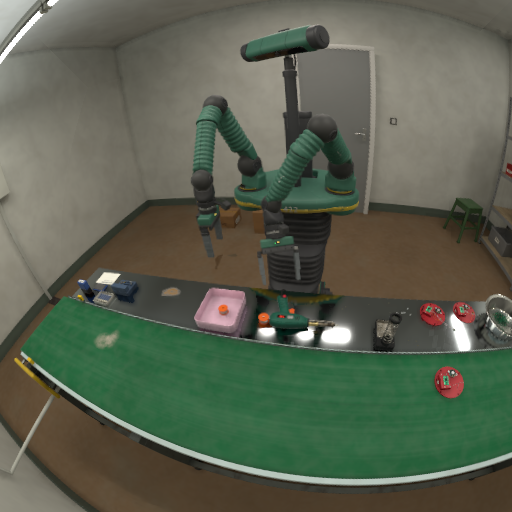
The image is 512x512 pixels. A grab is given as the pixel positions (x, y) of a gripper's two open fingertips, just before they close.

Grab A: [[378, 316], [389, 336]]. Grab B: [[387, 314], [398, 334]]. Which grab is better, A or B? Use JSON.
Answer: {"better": "B", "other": "slips"}

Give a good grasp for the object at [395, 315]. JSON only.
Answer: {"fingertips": [[384, 320], [401, 328]]}

